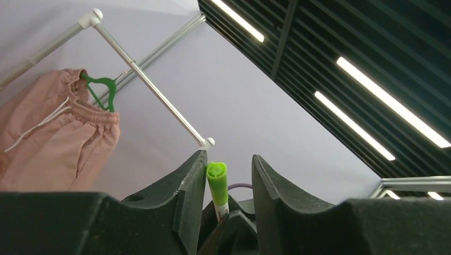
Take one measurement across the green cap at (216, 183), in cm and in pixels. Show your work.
True size ≈ 1.0 cm
Opposite edges: (209, 184), (226, 183)
Apparent size = √((226 − 209)² + (184 − 183)²) = 17 px
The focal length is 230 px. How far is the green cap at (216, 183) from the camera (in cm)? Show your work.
Depth = focal length × true size ÷ apparent size = 230 × 1.0 ÷ 17 = 13.5 cm
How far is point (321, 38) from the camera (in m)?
2.131
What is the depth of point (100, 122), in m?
0.554
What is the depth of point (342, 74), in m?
2.244
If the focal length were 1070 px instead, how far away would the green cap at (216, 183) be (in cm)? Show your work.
Depth = focal length × true size ÷ apparent size = 1070 × 1.0 ÷ 17 = 62.9 cm
